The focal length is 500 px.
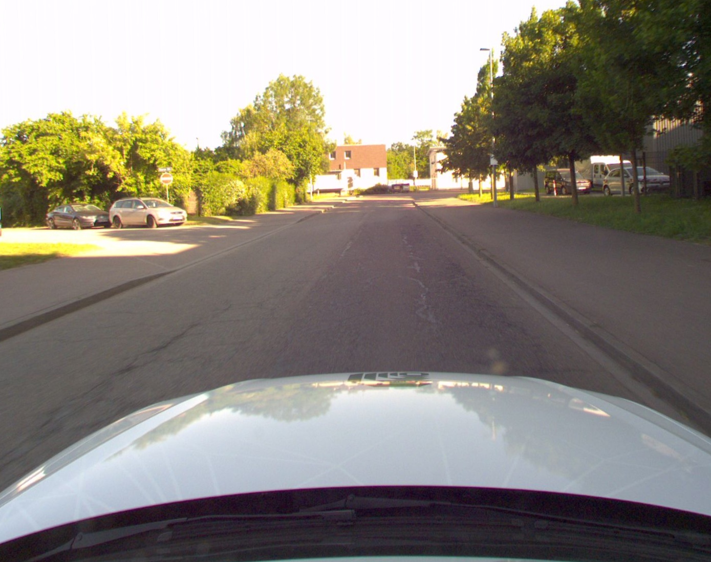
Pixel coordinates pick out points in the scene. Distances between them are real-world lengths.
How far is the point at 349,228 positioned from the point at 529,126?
7564 millimetres

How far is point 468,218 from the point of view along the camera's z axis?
19681 mm

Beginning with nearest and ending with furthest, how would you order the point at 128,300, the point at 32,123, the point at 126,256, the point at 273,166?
the point at 128,300 → the point at 126,256 → the point at 32,123 → the point at 273,166

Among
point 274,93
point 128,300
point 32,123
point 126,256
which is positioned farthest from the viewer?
point 274,93

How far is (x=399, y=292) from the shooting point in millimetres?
7361

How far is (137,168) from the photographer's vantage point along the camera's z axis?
29232 mm

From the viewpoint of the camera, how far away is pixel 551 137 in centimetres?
1653

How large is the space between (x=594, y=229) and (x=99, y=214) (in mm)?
24201

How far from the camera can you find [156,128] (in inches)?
1122

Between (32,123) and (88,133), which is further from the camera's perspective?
(32,123)

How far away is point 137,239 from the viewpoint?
1883cm

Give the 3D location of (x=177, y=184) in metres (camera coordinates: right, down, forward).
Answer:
(-9.76, -5.31, 27.39)

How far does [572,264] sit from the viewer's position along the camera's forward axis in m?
8.37

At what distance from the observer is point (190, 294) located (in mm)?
8199

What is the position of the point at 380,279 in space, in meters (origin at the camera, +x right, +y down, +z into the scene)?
(0.43, -0.05, 8.37)

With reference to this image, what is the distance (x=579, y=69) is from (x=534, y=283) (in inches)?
400

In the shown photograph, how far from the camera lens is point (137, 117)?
90.7 ft

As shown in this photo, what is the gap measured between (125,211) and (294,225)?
29.9 feet

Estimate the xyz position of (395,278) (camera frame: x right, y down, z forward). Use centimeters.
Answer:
(69, -7, 843)

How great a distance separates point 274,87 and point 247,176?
24358mm

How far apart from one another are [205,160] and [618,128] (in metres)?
50.4

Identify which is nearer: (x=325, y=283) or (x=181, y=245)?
(x=325, y=283)

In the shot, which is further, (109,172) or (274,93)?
(274,93)
